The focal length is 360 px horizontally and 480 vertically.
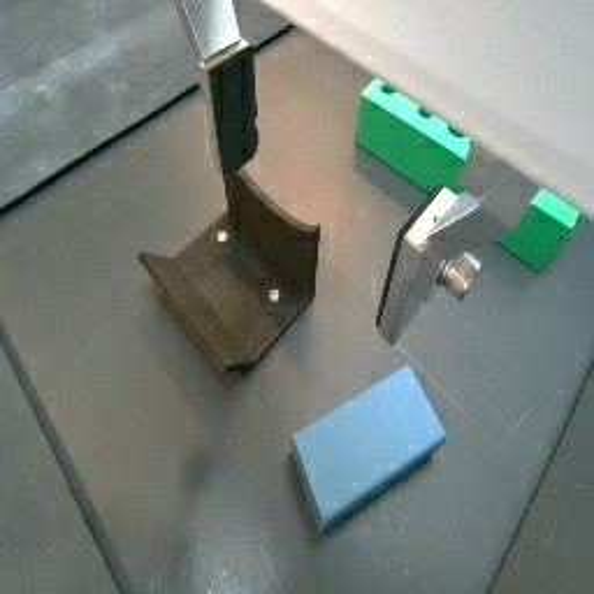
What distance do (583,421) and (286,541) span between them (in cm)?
23.9

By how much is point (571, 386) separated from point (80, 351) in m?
0.43

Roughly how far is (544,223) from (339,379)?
22.1 cm

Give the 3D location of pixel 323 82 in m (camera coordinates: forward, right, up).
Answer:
(0.499, 0.046, 0.223)

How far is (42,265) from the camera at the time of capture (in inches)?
14.13

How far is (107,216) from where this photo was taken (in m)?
0.39

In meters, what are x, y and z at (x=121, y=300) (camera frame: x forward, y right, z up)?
(0.342, -0.160, -0.003)

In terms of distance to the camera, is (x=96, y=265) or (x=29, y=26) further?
(x=29, y=26)

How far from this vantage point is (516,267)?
1.188 ft

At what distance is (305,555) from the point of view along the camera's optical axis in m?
0.25

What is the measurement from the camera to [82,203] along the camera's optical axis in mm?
397

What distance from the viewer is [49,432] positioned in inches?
11.33

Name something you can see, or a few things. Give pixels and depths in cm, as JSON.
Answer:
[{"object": "fixture", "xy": [235, 284], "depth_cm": 34.2}]

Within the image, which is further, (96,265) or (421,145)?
(421,145)

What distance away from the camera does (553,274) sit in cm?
35.8

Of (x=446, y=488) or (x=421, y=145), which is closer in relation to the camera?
(x=446, y=488)

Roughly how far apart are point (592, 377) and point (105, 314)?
1.408ft

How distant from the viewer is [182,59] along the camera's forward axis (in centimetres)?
47.2
